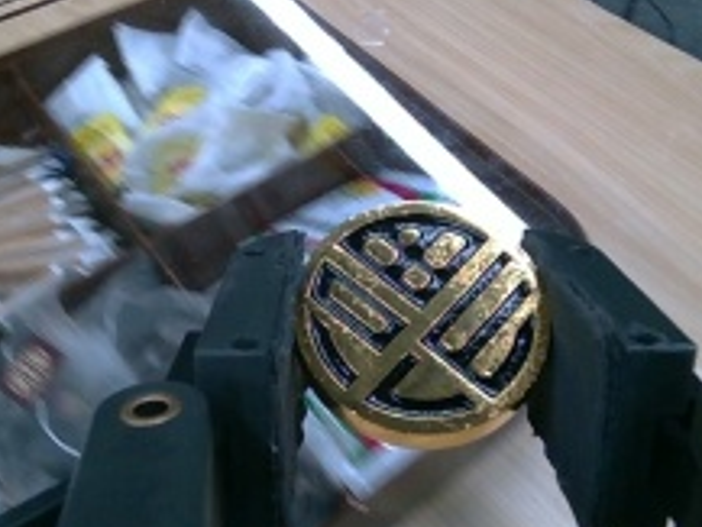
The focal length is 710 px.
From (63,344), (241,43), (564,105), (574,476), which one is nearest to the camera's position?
(574,476)

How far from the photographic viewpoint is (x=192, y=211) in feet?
0.888

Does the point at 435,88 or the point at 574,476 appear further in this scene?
the point at 435,88

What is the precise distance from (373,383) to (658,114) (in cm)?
35.5

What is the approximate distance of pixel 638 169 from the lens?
1.177 feet

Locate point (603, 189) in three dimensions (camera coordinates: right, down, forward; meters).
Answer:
(0.126, -0.037, 0.350)

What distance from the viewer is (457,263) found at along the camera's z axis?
96mm

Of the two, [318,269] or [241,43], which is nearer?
[318,269]

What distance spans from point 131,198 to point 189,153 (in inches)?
1.30

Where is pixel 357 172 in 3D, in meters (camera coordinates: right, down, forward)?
(0.003, -0.040, 0.307)

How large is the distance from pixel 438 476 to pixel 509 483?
0.103ft

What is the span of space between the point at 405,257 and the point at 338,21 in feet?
1.203

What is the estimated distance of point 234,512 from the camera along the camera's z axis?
2.90 inches

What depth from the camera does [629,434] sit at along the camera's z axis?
7.3 cm

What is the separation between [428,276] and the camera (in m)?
0.096

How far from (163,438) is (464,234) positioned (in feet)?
0.171

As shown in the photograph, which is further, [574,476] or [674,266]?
[674,266]

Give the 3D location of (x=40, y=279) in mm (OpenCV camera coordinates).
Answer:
(-110, 6, 249)

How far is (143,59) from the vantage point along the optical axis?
33.0cm

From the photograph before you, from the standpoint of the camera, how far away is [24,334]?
23.2 cm

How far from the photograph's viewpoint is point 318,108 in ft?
1.024

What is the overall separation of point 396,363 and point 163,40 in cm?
29.9

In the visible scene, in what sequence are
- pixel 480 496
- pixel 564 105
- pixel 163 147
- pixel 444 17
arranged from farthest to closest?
1. pixel 444 17
2. pixel 564 105
3. pixel 163 147
4. pixel 480 496
